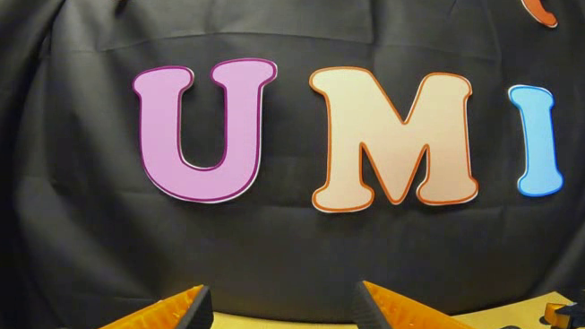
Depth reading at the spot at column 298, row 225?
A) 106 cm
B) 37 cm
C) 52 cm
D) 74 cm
C
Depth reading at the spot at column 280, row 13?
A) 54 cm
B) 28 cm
A
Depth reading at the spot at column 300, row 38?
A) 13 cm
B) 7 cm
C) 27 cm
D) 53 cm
D
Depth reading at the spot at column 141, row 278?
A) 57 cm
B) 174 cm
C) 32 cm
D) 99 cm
A
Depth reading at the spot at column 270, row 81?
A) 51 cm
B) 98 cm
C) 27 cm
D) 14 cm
A
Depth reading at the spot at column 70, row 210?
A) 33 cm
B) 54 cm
B
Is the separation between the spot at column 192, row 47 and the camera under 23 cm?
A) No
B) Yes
A
